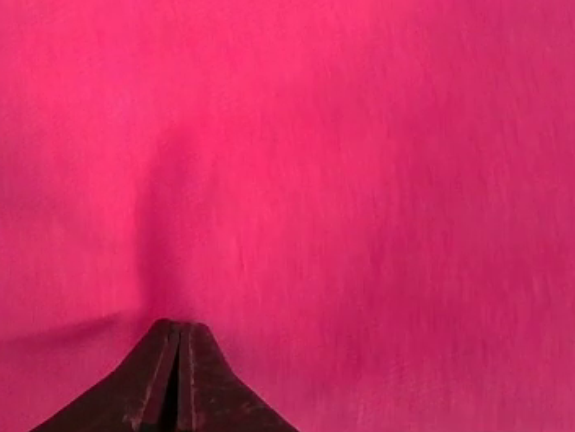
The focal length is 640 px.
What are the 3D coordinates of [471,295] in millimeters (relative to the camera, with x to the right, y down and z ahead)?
(42, 19, 152)

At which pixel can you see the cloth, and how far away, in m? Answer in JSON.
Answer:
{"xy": [331, 108], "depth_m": 0.146}

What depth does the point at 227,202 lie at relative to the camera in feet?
0.47

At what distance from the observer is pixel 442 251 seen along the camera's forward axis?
151mm

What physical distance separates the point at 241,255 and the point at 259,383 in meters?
0.03

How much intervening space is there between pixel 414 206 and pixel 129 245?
65 mm

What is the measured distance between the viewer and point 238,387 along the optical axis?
9.8 cm

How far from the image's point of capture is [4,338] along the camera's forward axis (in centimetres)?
13.6

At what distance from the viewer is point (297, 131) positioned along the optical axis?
0.14 metres

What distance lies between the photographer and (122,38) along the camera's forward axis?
0.14 meters

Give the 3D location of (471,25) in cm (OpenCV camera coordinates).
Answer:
(4.0, -4.2, 15.1)

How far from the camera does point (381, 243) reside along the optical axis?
0.487 feet

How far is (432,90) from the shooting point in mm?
150

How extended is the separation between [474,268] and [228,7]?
0.264 ft

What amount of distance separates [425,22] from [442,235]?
0.05m
